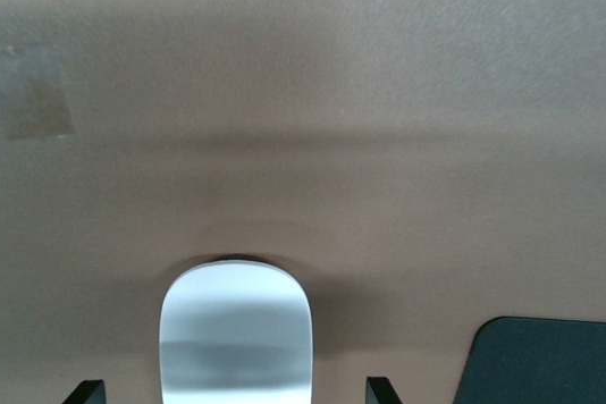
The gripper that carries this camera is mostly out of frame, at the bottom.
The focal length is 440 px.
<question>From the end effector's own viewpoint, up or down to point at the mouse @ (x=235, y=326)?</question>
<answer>Up, in the image.</answer>
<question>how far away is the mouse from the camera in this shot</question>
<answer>That's 170 mm.</answer>
